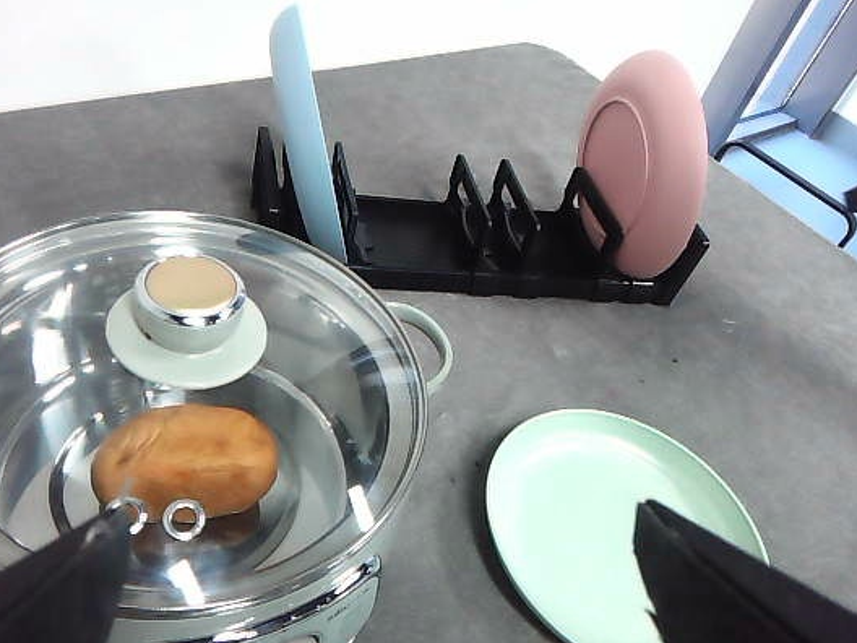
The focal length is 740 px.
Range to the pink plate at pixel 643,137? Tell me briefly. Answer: Depth: 0.615 metres.
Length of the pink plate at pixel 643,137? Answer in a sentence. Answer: I make the pink plate at pixel 643,137 about 0.176 metres.
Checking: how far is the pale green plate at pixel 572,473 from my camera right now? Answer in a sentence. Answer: The pale green plate at pixel 572,473 sits about 0.553 metres away.
